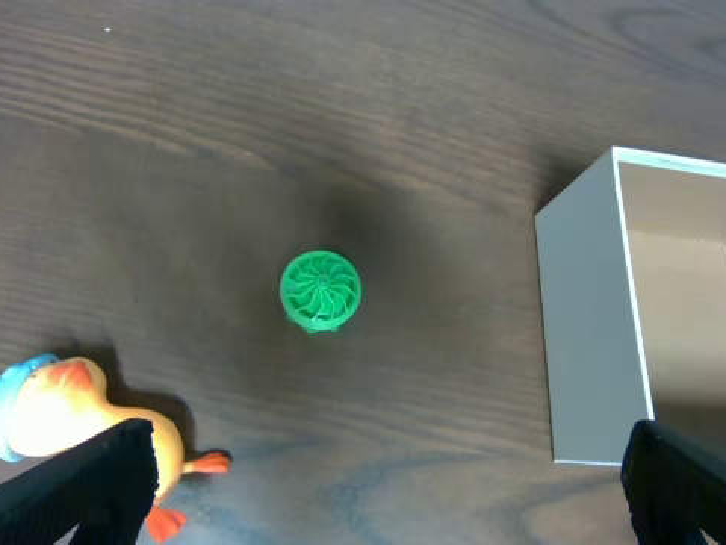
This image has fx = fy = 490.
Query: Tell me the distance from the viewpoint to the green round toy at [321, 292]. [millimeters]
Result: 307 millimeters or so.
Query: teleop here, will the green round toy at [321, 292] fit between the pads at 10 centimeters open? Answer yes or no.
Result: yes
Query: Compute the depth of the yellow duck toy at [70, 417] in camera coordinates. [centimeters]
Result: Depth: 24.8 centimeters.
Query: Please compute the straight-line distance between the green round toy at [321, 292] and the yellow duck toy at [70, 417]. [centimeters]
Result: That's roughly 14.8 centimeters.
